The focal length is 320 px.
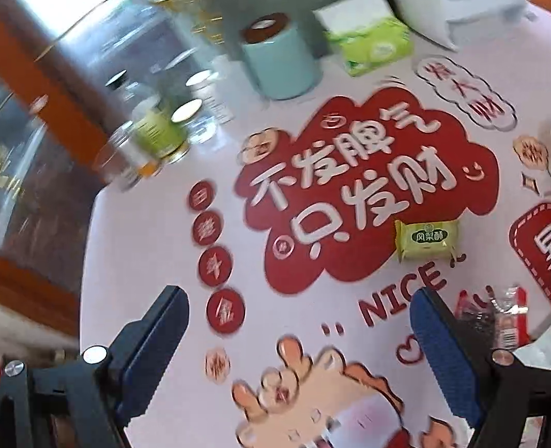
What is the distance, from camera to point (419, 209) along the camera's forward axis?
1.089ft

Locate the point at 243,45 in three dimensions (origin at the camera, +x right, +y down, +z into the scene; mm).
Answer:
(-57, -289, 460)

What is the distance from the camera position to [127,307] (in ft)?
1.46

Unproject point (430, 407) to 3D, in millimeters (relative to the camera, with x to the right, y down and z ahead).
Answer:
(138, 170, 230)

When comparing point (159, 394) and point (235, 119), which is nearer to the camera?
point (159, 394)

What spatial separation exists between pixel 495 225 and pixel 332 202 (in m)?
0.20

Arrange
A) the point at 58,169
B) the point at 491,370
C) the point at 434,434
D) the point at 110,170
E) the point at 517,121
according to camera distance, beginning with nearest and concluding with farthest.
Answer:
the point at 491,370 → the point at 434,434 → the point at 517,121 → the point at 110,170 → the point at 58,169

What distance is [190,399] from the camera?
33.2 centimetres

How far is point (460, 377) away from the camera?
68 mm

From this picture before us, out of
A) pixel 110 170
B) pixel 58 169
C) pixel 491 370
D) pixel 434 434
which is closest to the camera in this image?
pixel 491 370

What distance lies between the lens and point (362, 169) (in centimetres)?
39.2

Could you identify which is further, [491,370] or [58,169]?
[58,169]

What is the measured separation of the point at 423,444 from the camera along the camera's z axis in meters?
0.21

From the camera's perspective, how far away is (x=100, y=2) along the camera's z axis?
0.39 meters

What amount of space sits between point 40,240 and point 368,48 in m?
1.46

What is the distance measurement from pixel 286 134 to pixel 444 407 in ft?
1.39

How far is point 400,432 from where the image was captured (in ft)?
0.76

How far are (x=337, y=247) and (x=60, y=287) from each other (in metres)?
1.07

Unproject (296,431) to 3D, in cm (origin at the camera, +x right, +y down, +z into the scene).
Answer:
(1.8, 20.8, 27.0)

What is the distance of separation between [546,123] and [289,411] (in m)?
0.48

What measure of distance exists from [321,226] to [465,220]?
16.9 centimetres

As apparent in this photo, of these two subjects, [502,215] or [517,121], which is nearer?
[502,215]

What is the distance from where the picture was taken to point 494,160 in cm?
31.4
